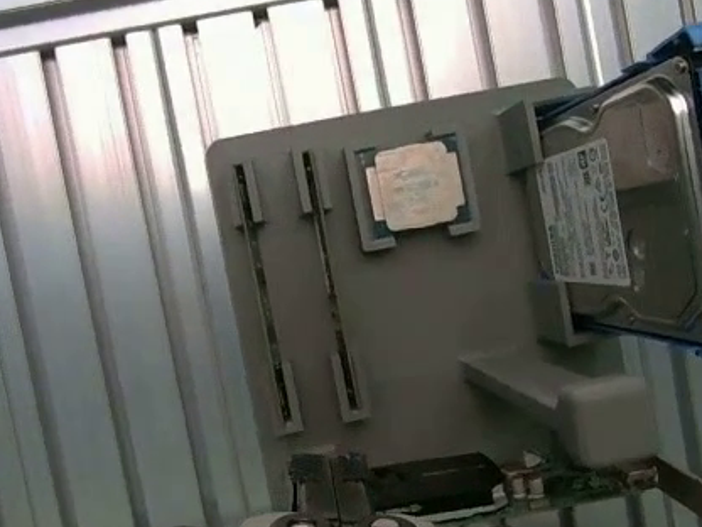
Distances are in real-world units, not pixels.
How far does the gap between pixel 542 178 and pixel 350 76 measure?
0.390 feet

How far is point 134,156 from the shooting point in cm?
36.4

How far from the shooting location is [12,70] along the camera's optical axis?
353 mm

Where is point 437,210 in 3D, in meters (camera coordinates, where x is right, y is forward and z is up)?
(0.045, 0.357, 0.028)

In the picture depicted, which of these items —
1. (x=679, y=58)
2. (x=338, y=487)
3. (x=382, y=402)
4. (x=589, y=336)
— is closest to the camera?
(x=338, y=487)

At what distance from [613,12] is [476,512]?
11.28 inches

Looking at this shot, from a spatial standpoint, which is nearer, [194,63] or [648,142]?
[648,142]

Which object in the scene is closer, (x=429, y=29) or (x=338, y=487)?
(x=338, y=487)

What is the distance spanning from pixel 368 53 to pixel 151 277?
6.86 inches

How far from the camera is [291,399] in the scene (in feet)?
1.118

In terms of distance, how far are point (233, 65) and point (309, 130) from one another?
57 millimetres

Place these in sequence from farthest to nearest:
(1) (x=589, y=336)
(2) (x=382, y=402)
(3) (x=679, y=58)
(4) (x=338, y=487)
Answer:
1. (2) (x=382, y=402)
2. (1) (x=589, y=336)
3. (3) (x=679, y=58)
4. (4) (x=338, y=487)

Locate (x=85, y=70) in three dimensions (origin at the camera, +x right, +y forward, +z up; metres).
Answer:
(-0.147, 0.358, 0.107)

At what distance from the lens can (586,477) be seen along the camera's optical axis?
1.052 feet

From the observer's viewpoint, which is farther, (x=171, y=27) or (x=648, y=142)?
(x=171, y=27)

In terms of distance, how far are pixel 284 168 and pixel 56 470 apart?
0.690 feet

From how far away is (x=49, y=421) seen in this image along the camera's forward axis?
35.4 centimetres

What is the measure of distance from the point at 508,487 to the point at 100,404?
8.58 inches

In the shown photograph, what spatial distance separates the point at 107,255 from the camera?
0.358 metres

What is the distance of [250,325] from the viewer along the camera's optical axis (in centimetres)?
36.1

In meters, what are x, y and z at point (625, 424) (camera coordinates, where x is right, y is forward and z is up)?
(0.095, 0.239, -0.057)

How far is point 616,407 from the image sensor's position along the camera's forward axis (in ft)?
0.785

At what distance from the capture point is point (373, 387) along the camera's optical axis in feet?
1.197
